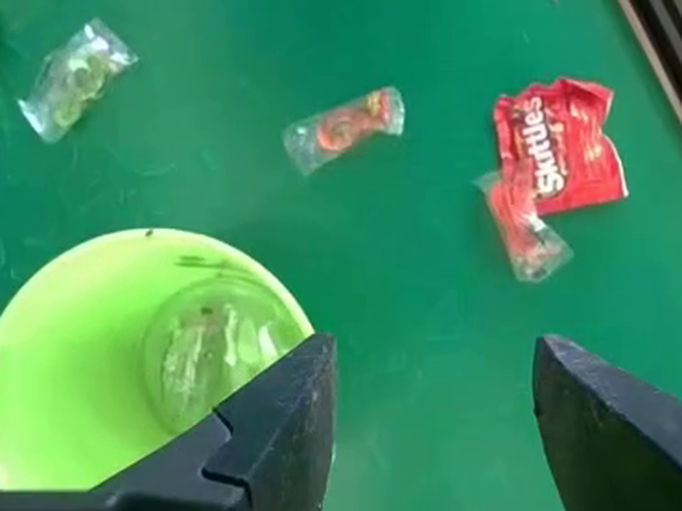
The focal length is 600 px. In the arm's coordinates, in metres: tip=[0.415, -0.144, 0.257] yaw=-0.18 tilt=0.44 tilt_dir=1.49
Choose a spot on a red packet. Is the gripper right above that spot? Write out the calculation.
Red packet: at (557, 150)
Going straight down, the gripper lands at: (428, 330)
Offset right in the image ~ 0.076 m
Offset up in the image ~ 0.106 m
Image right, in the arm's axes = (cos(yaw), sin(yaw)) = (cos(-0.18), sin(-0.18)) = (0.984, -0.179)
Image up, in the arm's axes = (-sin(yaw), cos(yaw)) = (0.179, 0.984)
Move = offset right * image right + offset up * image up = 0.076 * (0.984, -0.179) + 0.106 * (0.179, 0.984) = (0.094, 0.091) m
Target = tip + move = (0.415, -0.144) + (0.094, 0.091) = (0.509, -0.053) m
Distance to move = sqrt(0.094**2 + 0.091**2) = 0.131 m
Lined up (within 0.02 m)? 0.131 >= 0.02, so no
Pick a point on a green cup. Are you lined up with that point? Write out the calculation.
Green cup: at (70, 417)
Going straight down, the gripper lands at: (428, 330)
Offset right in the image ~ -0.179 m
Offset up in the image ~ -0.044 m
Image right, in the arm's axes = (cos(yaw), sin(yaw)) = (cos(-0.18), sin(-0.18)) = (0.984, -0.179)
Image up, in the arm's axes = (-sin(yaw), cos(yaw)) = (0.179, 0.984)
Move = offset right * image right + offset up * image up = -0.179 * (0.984, -0.179) + (-0.044) * (0.179, 0.984) = (-0.184, -0.011) m
Target = tip + move = (0.415, -0.144) + (-0.184, -0.011) = (0.231, -0.155) m
Distance to move = sqrt((-0.184)**2 + (-0.011)**2) = 0.184 m
Lined up (within 0.02 m)? 0.184 >= 0.02, so no
